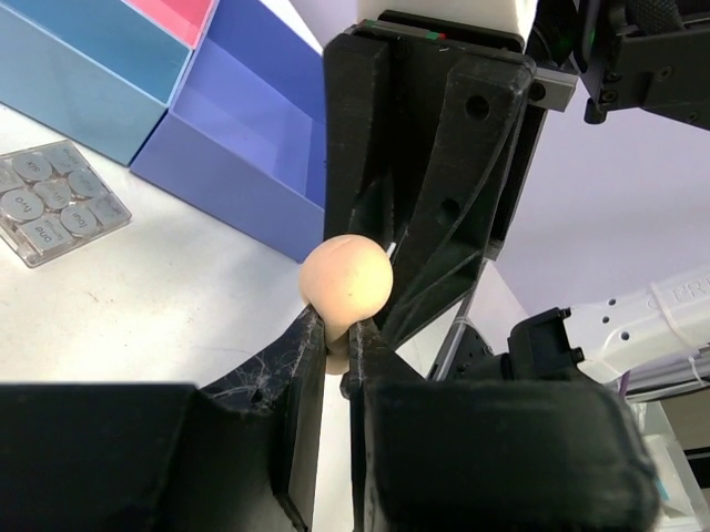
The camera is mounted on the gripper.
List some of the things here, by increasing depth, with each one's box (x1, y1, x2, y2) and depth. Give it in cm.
1. light blue box: [0, 0, 191, 165]; 25.9 cm
2. clear plastic pill organizer: [0, 141, 131, 267]; 26.3 cm
3. purple box: [131, 0, 326, 262]; 42.2 cm

